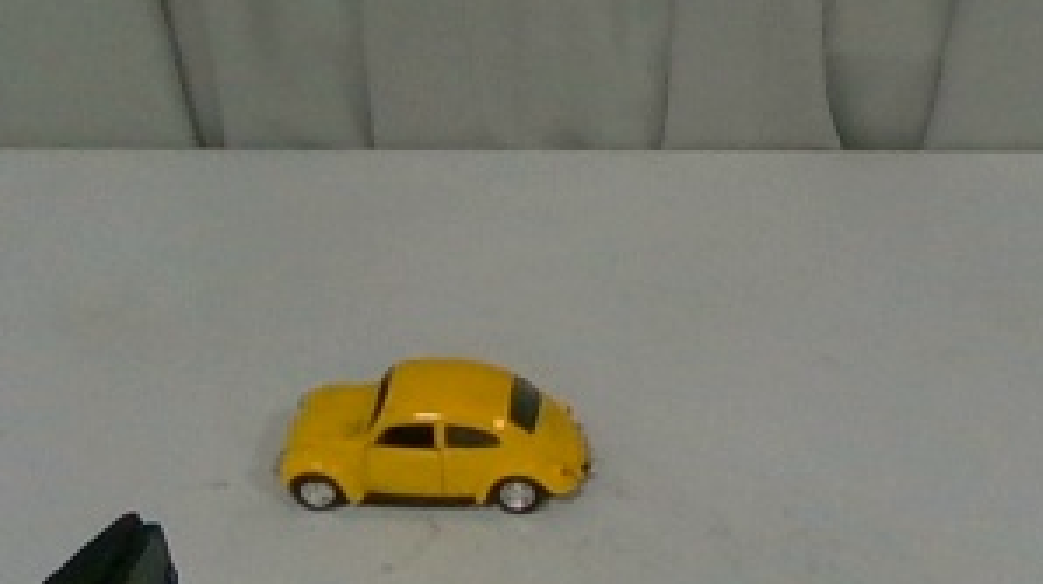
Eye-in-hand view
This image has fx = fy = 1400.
> Hey, how wide's the yellow beetle toy car @ (456, 431)?
[a] 8.1 centimetres
[b] 14.2 centimetres
[c] 4.6 centimetres
c
> Need to know how long the yellow beetle toy car @ (456, 431) is before moving on.
[a] 5.2 centimetres
[b] 2.8 centimetres
[c] 9.6 centimetres
c
> From where this photo was taken, how far away is the yellow beetle toy car @ (456, 431)?
[a] 141.4 centimetres
[b] 43.8 centimetres
[c] 254.1 centimetres
[d] 78.7 centimetres
b
